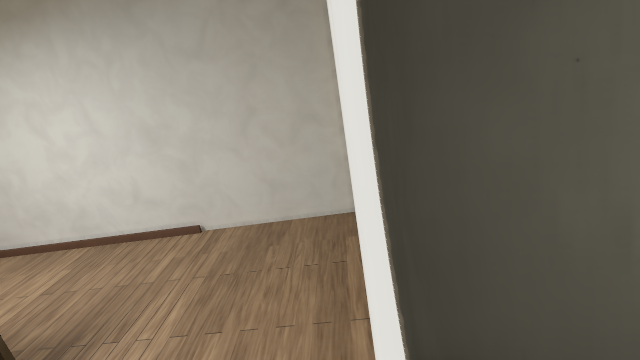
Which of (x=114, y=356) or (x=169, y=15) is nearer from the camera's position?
(x=114, y=356)

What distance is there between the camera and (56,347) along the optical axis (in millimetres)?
2591

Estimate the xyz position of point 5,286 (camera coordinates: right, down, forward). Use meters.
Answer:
(-3.564, 1.207, 3.670)

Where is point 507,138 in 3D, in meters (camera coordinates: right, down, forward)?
(0.119, -0.026, 0.205)

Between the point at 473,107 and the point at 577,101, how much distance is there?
4.47 inches

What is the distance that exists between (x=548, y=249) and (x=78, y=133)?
477.7 cm

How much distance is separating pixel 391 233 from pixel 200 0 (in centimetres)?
338.2

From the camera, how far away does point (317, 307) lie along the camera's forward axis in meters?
2.544

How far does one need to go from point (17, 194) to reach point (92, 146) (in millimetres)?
1320

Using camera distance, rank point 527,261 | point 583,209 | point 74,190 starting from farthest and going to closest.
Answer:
1. point 74,190
2. point 527,261
3. point 583,209

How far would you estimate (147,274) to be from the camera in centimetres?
342.1

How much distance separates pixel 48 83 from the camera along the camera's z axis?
366.5cm

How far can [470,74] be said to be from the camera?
0.249m

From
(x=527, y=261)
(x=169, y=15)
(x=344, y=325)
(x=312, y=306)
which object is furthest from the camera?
(x=169, y=15)

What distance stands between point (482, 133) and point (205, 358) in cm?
254.6

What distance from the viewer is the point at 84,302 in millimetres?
3121

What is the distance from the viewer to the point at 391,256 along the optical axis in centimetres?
110.1

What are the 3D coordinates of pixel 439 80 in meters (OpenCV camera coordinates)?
(0.120, -0.100, 0.326)

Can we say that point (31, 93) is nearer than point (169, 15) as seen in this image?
No

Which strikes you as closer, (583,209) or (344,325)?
(583,209)

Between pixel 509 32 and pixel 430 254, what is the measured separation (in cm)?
35.6

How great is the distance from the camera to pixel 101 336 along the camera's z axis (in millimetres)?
2629

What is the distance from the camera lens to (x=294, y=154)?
3823 mm
